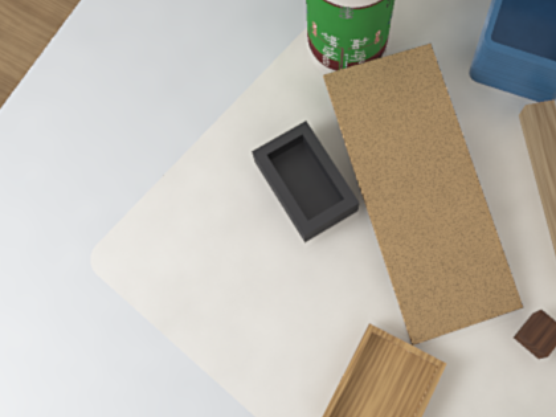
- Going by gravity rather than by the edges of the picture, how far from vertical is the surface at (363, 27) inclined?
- 0°
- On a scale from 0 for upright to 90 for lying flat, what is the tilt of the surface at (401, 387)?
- 90°
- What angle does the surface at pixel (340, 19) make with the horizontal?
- 90°
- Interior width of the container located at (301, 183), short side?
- 33 mm
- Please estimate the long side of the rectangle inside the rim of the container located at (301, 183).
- 62 mm
